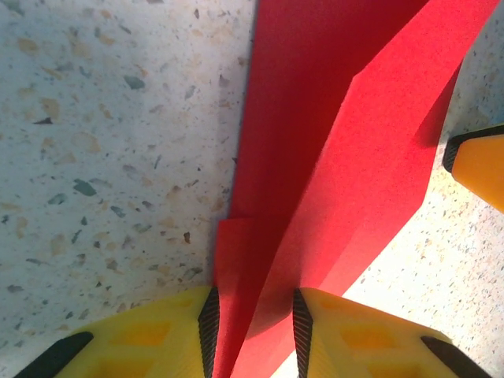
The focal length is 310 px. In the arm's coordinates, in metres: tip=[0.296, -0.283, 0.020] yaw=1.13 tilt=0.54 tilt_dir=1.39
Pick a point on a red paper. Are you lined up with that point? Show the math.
Red paper: pixel (327, 188)
Going straight down, the gripper lands at: (255, 300)
Error right in the image ≈ 0.023 m
Error up in the image ≈ 0.033 m
Image right, in the arm's axes = (cos(yaw), sin(yaw)) = (cos(1.13), sin(1.13)) = (0.427, 0.904)
Image up, in the arm's axes = (-sin(yaw), cos(yaw)) = (-0.904, 0.427)
Move = error right · image right + error up · image up = 0.023 · (0.427, 0.904) + 0.033 · (-0.904, 0.427) = (-0.020, 0.035) m
Target = tip + move = (0.296, -0.283) + (-0.020, 0.035) = (0.276, -0.248) m
Length of the move = √((-0.020)² + 0.035²) = 0.040 m
Lined up (within 0.02 m)? 0.040 ≥ 0.02, so no
